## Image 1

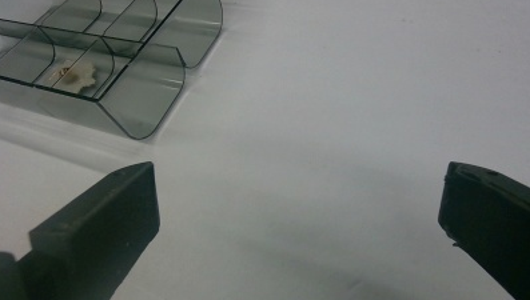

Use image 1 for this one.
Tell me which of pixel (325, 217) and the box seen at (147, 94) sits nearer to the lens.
Pixel (325, 217) is nearer.

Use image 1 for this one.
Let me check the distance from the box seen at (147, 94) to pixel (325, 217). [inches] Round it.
About 5 in.

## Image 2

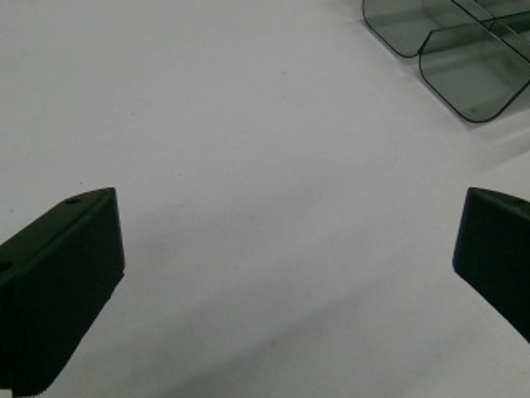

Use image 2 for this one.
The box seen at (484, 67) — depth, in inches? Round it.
Looks like 8 in.

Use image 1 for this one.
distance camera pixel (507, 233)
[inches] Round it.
Roughly 3 in from the viewpoint.

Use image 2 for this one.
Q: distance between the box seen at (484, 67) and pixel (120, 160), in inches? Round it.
That's roughly 8 in.

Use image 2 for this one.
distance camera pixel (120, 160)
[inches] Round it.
Maybe 6 in.

